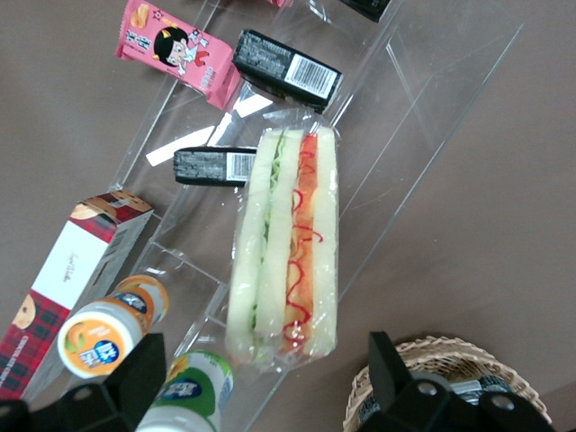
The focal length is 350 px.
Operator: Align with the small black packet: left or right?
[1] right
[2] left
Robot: 2
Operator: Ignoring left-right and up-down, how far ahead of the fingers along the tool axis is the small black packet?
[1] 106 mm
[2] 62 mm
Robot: 1
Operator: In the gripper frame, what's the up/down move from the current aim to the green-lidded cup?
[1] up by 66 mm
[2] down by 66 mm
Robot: 2
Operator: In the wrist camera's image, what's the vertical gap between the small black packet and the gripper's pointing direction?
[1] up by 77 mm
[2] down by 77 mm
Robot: 1
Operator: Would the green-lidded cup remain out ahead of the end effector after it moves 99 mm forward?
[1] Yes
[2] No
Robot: 2
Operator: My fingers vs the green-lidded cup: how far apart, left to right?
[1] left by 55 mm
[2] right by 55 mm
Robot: 1
